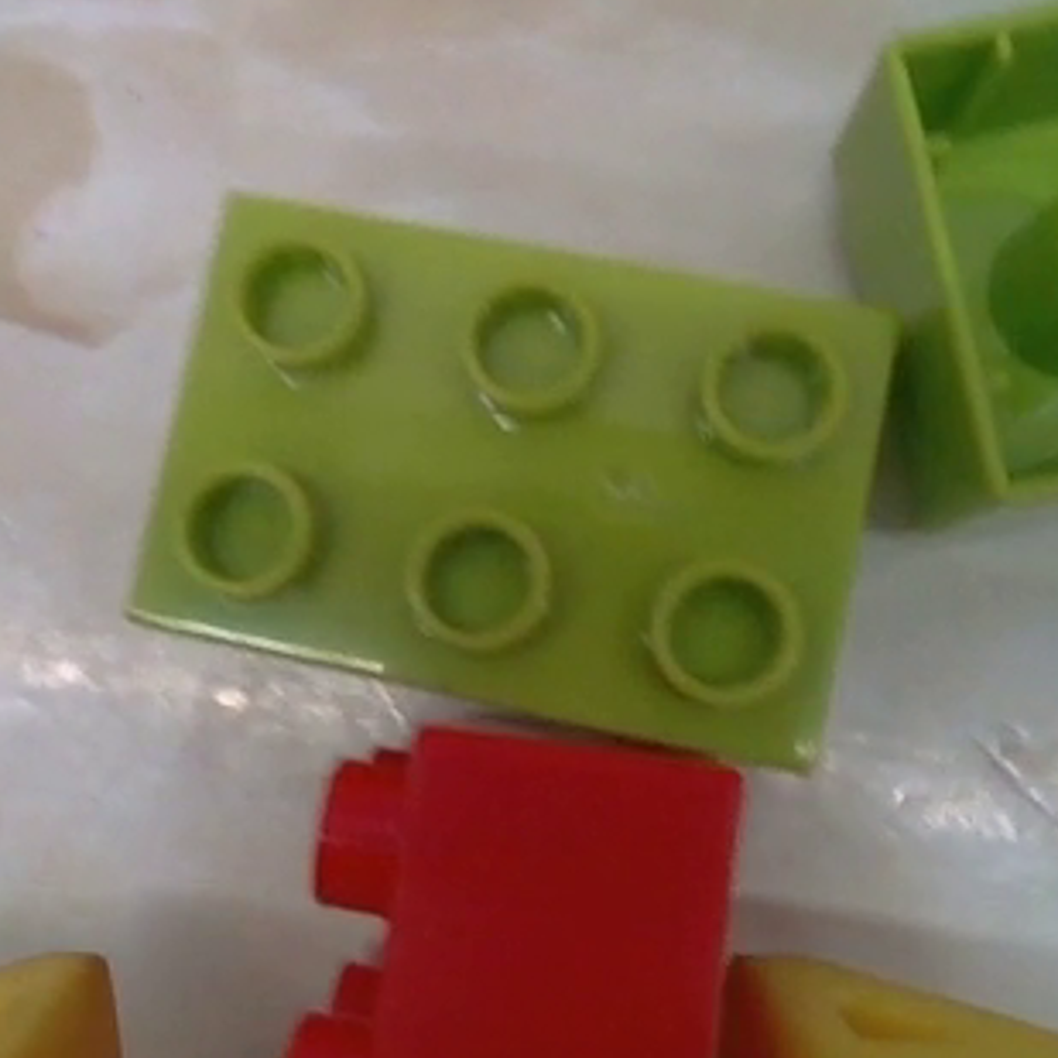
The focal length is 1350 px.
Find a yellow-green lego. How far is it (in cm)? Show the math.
Pixel: (484, 467)
Edge pixels: (183, 402), (856, 545)
Size in the image = √((856 − 183)² + (545 − 402)²) = 688 px
Real size ≈ 4.7 cm
Depth = focal length × real size ÷ size in the image = 1350 × 4.7 ÷ 688 = 9.2 cm
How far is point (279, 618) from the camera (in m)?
0.091
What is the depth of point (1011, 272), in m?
0.098
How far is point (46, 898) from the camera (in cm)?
11.1
